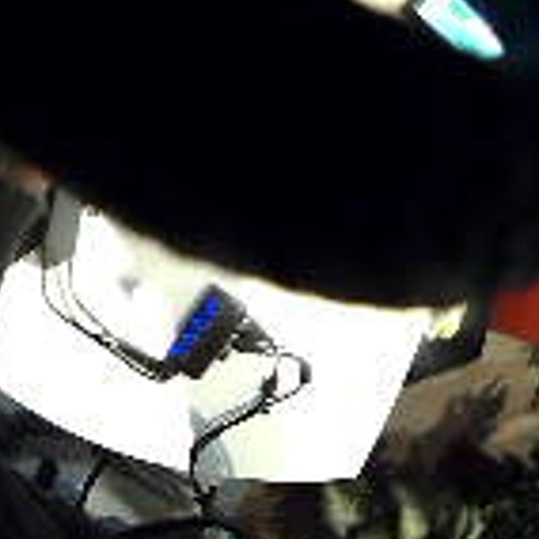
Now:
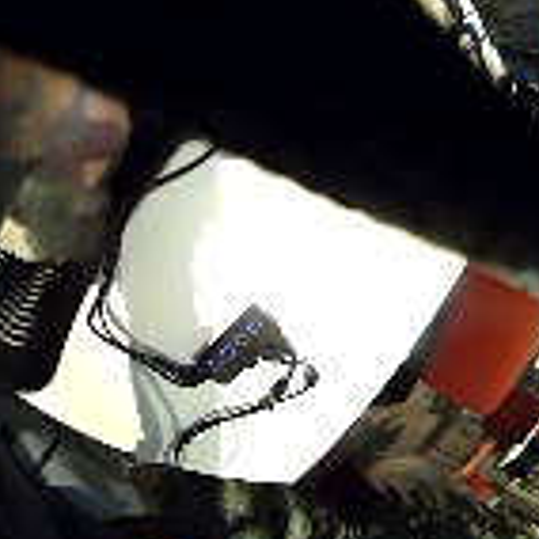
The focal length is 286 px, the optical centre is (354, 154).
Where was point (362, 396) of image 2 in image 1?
[392, 372]
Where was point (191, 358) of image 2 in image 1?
[158, 348]
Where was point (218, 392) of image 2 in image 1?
[211, 386]
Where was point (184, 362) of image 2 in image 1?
[152, 354]
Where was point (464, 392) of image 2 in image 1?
out of view
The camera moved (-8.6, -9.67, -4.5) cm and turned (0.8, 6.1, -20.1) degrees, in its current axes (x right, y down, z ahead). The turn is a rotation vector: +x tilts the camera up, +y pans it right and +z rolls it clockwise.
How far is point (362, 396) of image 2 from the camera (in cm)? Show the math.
Same point in image 1: (392, 372)
Lens distortion: too large to triangulate
Depth ≈ 33.6 cm
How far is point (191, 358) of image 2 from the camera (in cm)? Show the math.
Same point in image 1: (158, 348)
Lens distortion: too large to triangulate
Depth ≈ 21.8 cm
